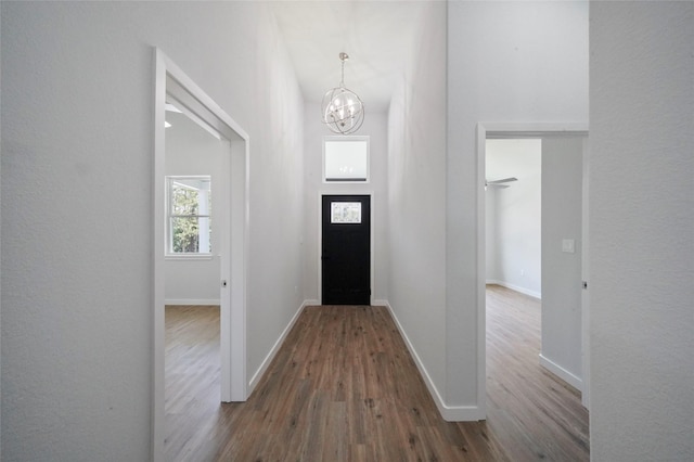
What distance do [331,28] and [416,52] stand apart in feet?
3.33

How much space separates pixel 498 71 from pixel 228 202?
222 centimetres

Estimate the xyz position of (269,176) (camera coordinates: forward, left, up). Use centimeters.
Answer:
(278, 81, 57)

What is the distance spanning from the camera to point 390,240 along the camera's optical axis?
4.57 metres

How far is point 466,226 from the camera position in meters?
1.88

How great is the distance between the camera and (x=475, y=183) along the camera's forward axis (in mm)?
1875

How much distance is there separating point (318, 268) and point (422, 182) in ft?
9.64

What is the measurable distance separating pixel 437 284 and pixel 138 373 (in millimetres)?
1861

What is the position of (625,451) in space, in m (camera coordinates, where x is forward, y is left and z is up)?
(0.65, -0.69, -0.55)

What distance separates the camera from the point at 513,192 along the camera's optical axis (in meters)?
6.71

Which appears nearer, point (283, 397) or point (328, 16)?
point (283, 397)

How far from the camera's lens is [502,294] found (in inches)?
241

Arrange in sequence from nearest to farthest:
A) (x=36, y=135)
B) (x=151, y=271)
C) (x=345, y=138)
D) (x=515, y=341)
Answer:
(x=36, y=135) → (x=151, y=271) → (x=515, y=341) → (x=345, y=138)

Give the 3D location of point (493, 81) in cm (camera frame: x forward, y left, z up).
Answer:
(188, -105, 106)

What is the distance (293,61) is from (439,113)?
8.31 ft

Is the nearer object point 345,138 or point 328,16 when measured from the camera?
point 328,16

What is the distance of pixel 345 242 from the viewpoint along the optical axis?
4953 millimetres

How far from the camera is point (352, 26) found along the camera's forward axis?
2.91m

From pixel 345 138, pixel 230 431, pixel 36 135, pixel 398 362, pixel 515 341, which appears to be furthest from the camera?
pixel 345 138

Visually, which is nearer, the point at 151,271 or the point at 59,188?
the point at 59,188

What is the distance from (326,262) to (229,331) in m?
2.95

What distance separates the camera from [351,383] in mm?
2326

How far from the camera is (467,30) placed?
6.10ft
